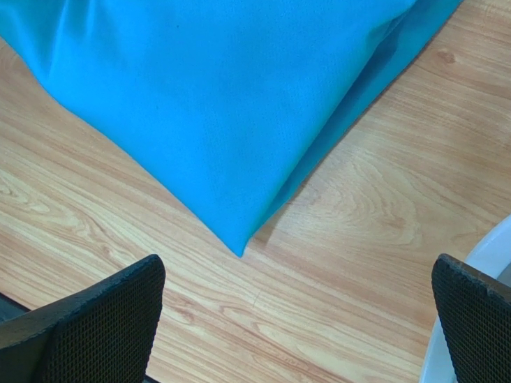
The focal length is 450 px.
Prompt: Moving forward 330 mm along where it's aimed, does the hand stay short of the shirt at pixel column 218, row 63? Yes or no?
Response: no

Prompt: Gripper needs to go left or right to reach the shirt at pixel column 218, row 63?
Response: left

